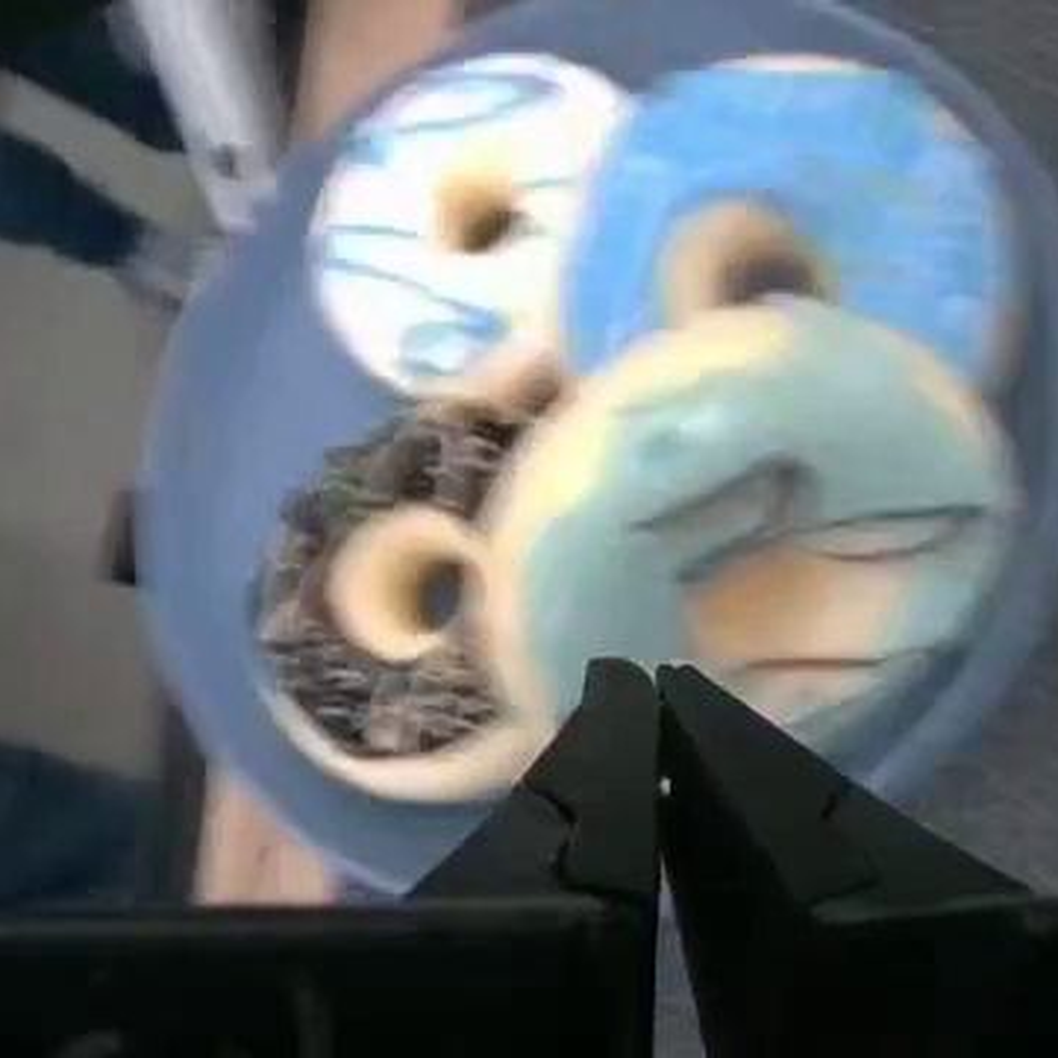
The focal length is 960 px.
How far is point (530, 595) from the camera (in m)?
0.127
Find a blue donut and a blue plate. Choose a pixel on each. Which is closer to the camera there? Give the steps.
Blue donut: pixel (809, 142), depth ~ 15.6 cm
Blue plate: pixel (268, 398), depth ~ 22.1 cm
Compare the depths: 15.6 < 22.1
Closer: blue donut
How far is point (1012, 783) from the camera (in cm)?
16.6
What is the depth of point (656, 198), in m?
0.159
